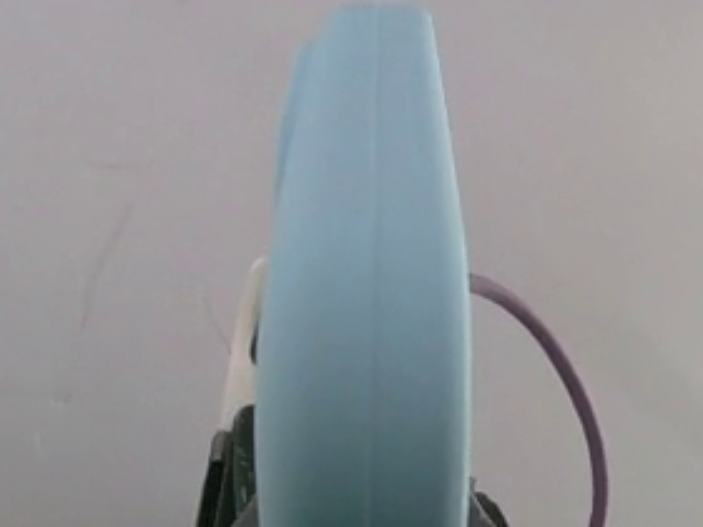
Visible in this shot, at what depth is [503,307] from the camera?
81.6 centimetres

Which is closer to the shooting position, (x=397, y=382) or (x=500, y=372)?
(x=397, y=382)

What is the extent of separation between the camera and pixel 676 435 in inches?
34.01

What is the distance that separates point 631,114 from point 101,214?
0.427m

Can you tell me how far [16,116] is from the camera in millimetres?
753

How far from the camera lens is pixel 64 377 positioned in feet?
2.615

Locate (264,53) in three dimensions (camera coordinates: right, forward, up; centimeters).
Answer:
(-6.5, 76.5, 15.7)

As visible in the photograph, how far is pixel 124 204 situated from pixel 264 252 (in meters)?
0.114

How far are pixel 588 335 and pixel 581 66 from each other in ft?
0.726

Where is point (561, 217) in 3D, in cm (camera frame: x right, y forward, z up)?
(17.2, 80.9, 3.7)

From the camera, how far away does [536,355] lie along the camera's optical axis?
0.831m

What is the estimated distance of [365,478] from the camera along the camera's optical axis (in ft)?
0.231

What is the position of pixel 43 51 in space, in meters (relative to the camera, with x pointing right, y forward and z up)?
(-0.227, 0.748, 0.155)

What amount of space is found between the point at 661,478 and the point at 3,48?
25.71 inches

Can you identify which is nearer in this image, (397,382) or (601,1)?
(397,382)

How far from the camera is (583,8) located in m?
0.780

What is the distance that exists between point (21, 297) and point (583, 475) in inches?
19.66

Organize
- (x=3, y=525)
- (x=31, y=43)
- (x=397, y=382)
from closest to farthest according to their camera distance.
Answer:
(x=397, y=382) → (x=31, y=43) → (x=3, y=525)

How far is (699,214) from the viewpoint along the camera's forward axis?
0.821 m

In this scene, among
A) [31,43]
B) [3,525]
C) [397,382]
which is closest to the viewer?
[397,382]

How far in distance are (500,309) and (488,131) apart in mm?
146

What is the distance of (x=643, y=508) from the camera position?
87.7cm
